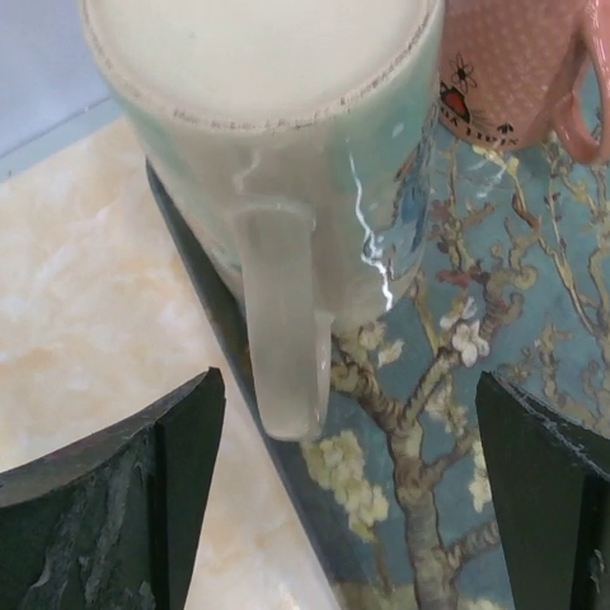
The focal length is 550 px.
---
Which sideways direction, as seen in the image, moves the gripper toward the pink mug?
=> Right.
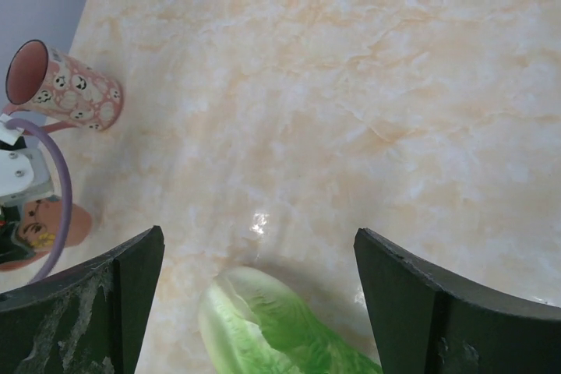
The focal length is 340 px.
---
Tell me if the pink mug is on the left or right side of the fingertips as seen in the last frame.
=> Left.
